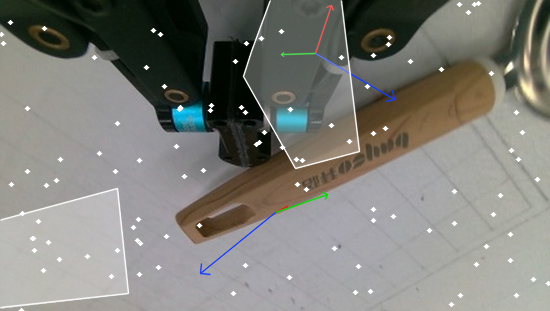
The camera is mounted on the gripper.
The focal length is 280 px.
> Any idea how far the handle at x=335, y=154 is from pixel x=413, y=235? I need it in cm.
8.0 cm
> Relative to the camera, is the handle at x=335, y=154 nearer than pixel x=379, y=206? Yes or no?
Yes
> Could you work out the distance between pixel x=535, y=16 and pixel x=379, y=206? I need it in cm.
9.2 cm
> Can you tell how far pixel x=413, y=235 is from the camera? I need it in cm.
14.5 cm
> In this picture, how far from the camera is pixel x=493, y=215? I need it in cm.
14.0 cm
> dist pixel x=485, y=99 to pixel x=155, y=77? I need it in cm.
10.2 cm
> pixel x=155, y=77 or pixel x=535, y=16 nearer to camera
Pixel x=155, y=77
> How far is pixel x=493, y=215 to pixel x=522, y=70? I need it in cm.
7.3 cm
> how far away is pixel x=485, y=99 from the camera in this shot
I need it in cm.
9.3 cm
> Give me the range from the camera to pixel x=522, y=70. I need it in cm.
10.6 cm
